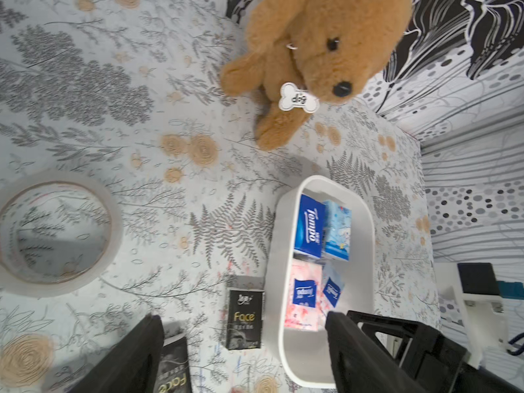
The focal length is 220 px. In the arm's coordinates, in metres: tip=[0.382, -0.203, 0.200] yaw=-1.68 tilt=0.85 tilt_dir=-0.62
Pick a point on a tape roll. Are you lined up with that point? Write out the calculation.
Tape roll: pixel (49, 224)
Spot straight below the gripper: (160, 282)
Gap right in the image ≈ -0.109 m
Gap up in the image ≈ 0.056 m
Image right, in the arm's axes = (cos(yaw), sin(yaw)) = (cos(-1.68), sin(-1.68)) = (-0.109, -0.994)
Image up, in the arm's axes = (-sin(yaw), cos(yaw)) = (0.994, -0.109)
Move = gap right × image right + gap up × image up = -0.109 × (-0.109, -0.994) + 0.056 × (0.994, -0.109) = (0.068, 0.102) m
Goal = tip + move = (0.382, -0.203) + (0.068, 0.102) = (0.450, -0.101) m
Length of the move = √(0.068² + 0.102²) = 0.123 m
Lined up (within 0.02 m)? 0.123 ≥ 0.02, so no
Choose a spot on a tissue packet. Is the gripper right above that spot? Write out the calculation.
Tissue packet: pixel (338, 221)
Spot straight below the gripper: (160, 282)
Gap right in the image ≈ 0.225 m
Gap up in the image ≈ 0.071 m
Image right, in the arm's axes = (cos(yaw), sin(yaw)) = (cos(-1.68), sin(-1.68)) = (-0.109, -0.994)
Image up, in the arm's axes = (-sin(yaw), cos(yaw)) = (0.994, -0.109)
Move = gap right × image right + gap up × image up = 0.225 × (-0.109, -0.994) + 0.071 × (0.994, -0.109) = (0.046, -0.231) m
Goal = tip + move = (0.382, -0.203) + (0.046, -0.231) = (0.428, -0.434) m
Length of the move = √(0.046² + (-0.231)²) = 0.236 m
Lined up (within 0.02 m)? 0.236 ≥ 0.02, so no
